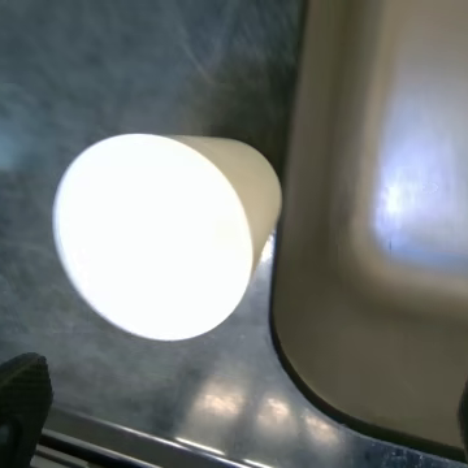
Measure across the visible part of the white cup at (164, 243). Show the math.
Real size ≈ 7.0 cm
Edges: (160, 338), (170, 137)
Apparent size = √((170 − 160)² + (338 − 137)²) = 201 px
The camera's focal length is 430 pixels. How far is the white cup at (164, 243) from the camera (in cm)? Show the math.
Depth = focal length × real size / apparent size = 430 × 7.0 / 201 = 15.0 cm
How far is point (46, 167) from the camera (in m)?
0.256
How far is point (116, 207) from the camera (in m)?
0.141
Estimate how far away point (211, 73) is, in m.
0.211
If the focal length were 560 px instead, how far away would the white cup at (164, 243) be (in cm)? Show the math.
Depth = focal length × real size / apparent size = 560 × 7.0 / 201 = 19.5 cm
